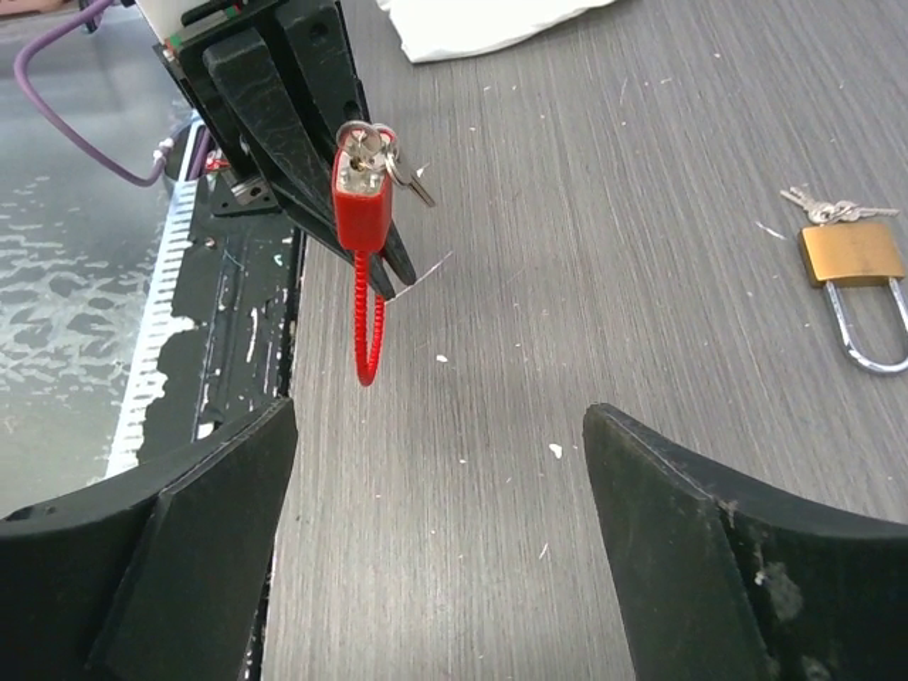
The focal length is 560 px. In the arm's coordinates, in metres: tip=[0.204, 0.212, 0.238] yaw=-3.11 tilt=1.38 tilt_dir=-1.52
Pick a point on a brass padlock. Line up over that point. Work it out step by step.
Brass padlock: at (846, 254)
Going straight down, the gripper lands at: (481, 552)
Error right in the image ~ 0.265 m
Error up in the image ~ 0.189 m
Image right, in the arm's axes = (cos(yaw), sin(yaw)) = (cos(-3.11), sin(-3.11)) = (-1.000, -0.032)
Image up, in the arm's axes = (-sin(yaw), cos(yaw)) = (0.032, -1.000)
Move = error right * image right + error up * image up = 0.265 * (-1.000, -0.032) + 0.189 * (0.032, -1.000) = (-0.259, -0.197) m
New position = tip + move = (0.204, 0.212) + (-0.259, -0.197) = (-0.055, 0.015) m
Distance to move = sqrt((-0.259)**2 + (-0.197)**2) = 0.325 m
Lined up before moving (within 0.02 m)? 0.325 >= 0.02, so no
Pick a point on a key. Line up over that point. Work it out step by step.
Key: at (849, 212)
Going straight down, the gripper lands at: (481, 552)
Error right in the image ~ 0.288 m
Error up in the image ~ 0.235 m
Image right, in the arm's axes = (cos(yaw), sin(yaw)) = (cos(-3.11), sin(-3.11)) = (-1.000, -0.032)
Image up, in the arm's axes = (-sin(yaw), cos(yaw)) = (0.032, -1.000)
Move = error right * image right + error up * image up = 0.288 * (-1.000, -0.032) + 0.235 * (0.032, -1.000) = (-0.280, -0.244) m
New position = tip + move = (0.204, 0.212) + (-0.280, -0.244) = (-0.076, -0.032) m
Distance to move = sqrt((-0.280)**2 + (-0.244)**2) = 0.371 m
Lined up before moving (within 0.02 m)? 0.371 >= 0.02, so no
